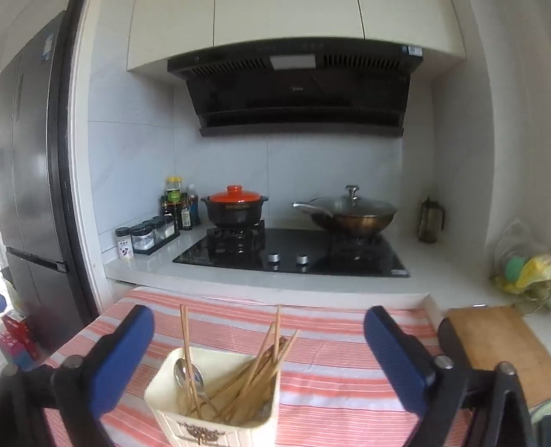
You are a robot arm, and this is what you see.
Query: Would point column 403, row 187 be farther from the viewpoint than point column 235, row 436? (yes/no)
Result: Yes
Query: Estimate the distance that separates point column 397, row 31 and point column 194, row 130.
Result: About 39.5 inches
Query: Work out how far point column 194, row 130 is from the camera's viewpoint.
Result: About 46.8 inches
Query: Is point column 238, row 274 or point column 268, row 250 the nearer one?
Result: Point column 238, row 274
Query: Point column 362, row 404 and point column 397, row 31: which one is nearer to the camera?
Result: Point column 362, row 404
